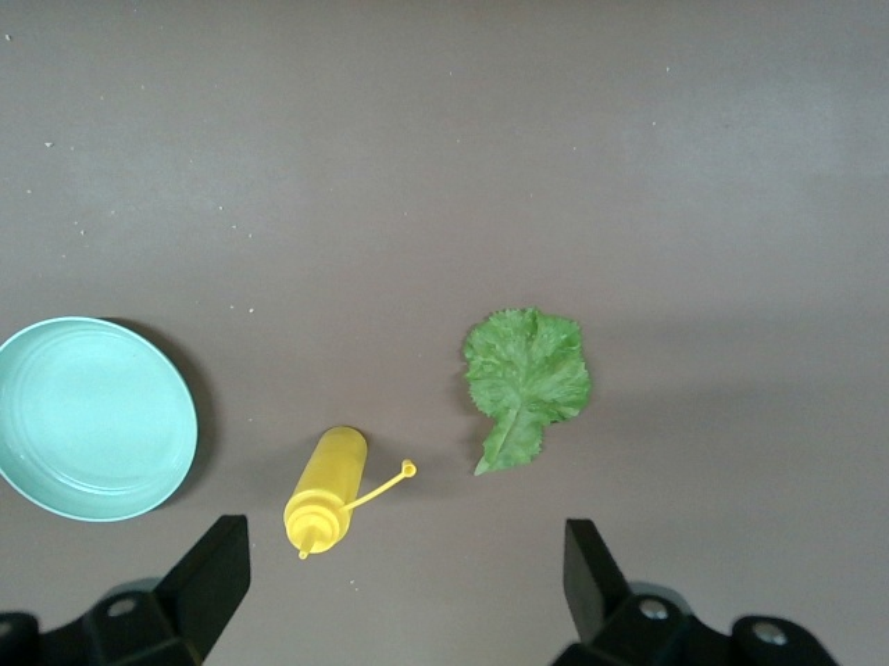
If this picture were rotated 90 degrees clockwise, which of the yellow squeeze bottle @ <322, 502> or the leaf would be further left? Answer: The yellow squeeze bottle
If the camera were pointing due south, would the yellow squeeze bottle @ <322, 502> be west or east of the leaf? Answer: East
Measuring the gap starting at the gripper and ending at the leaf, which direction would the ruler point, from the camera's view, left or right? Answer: Right
